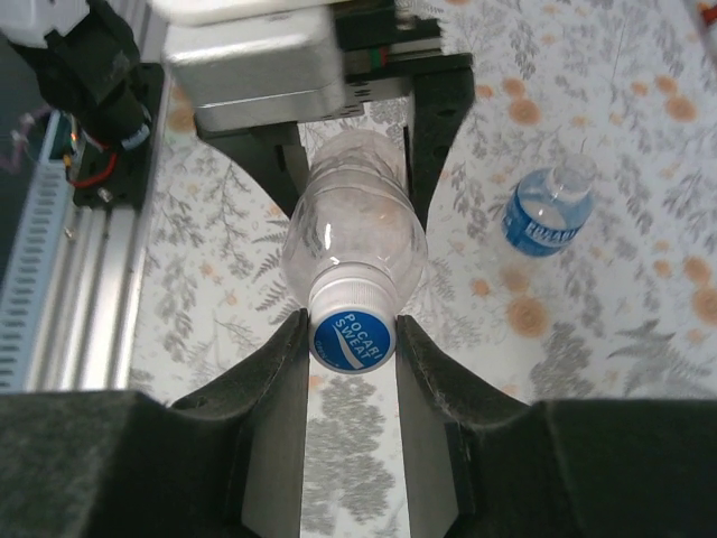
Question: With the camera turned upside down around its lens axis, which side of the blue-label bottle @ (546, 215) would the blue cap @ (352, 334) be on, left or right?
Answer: right

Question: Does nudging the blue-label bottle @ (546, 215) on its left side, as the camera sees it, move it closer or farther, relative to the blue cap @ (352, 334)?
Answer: farther

